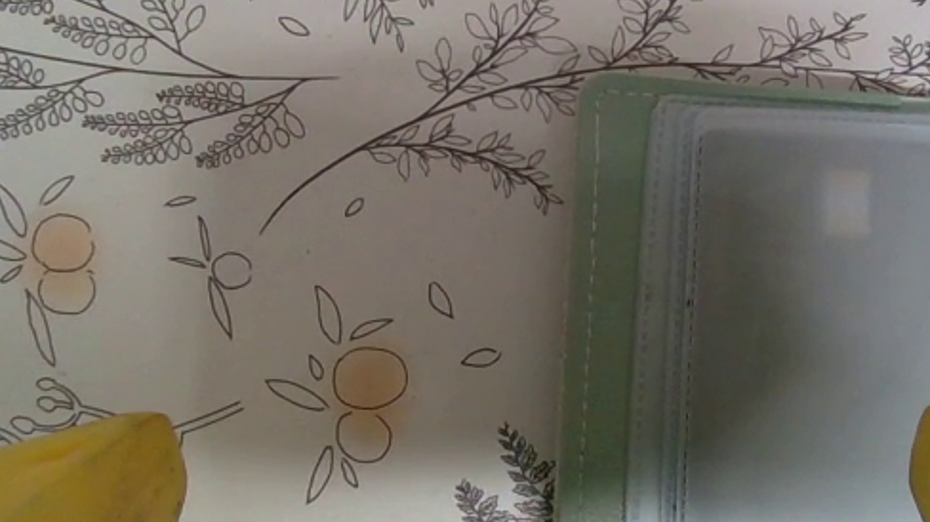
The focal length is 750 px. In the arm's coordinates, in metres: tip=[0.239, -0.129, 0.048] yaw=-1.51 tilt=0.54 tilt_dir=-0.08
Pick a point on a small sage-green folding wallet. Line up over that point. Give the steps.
Small sage-green folding wallet: pixel (808, 265)
Where the gripper would land: (530, 384)
Offset right in the image ≈ 0.049 m
Offset up in the image ≈ 0.019 m
Image right, in the arm's axes = (cos(yaw), sin(yaw)) = (cos(-1.51), sin(-1.51)) = (0.061, -0.998)
Image up, in the arm's axes = (-sin(yaw), cos(yaw)) = (0.998, 0.061)
Move = offset right × image right + offset up × image up = 0.049 × (0.061, -0.998) + 0.019 × (0.998, 0.061) = (0.022, -0.048) m
New position = tip + move = (0.239, -0.129) + (0.022, -0.048) = (0.261, -0.177) m
Distance to move = √(0.022² + (-0.048)²) = 0.053 m
Lined up before the move (within 0.02 m)? 0.053 ≥ 0.02, so no
